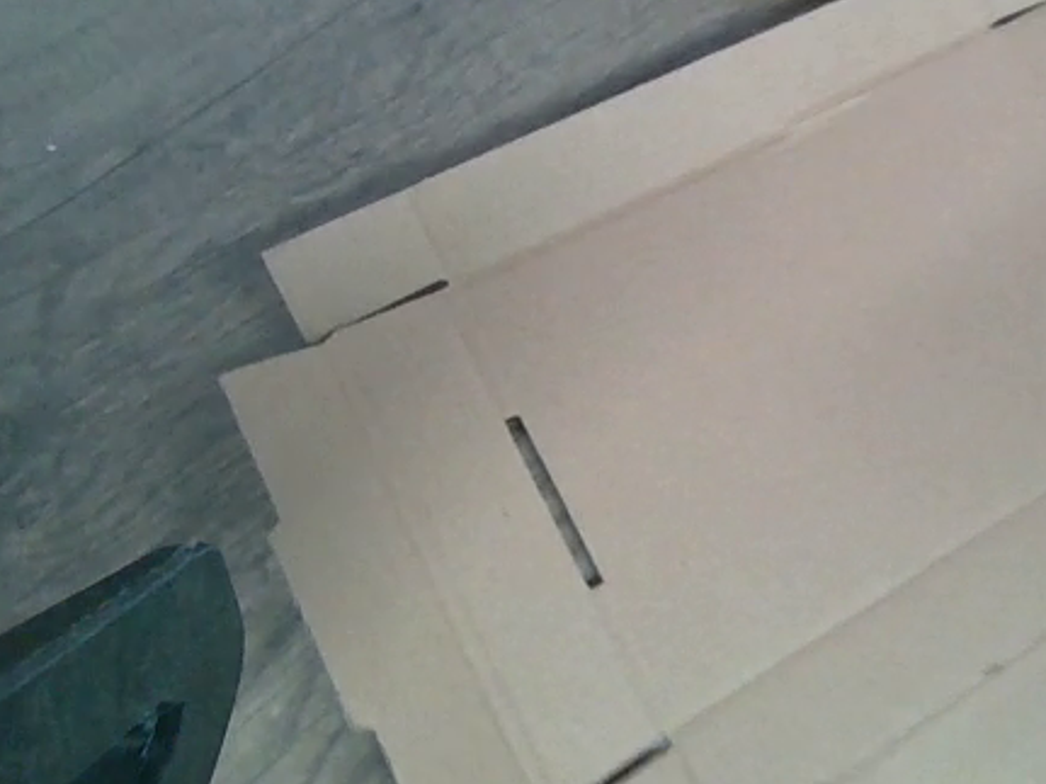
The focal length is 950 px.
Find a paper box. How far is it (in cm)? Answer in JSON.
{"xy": [731, 421], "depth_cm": 27.0}
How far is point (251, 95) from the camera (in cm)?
28.7
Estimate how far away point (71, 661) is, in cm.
7.0
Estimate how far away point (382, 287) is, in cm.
26.9
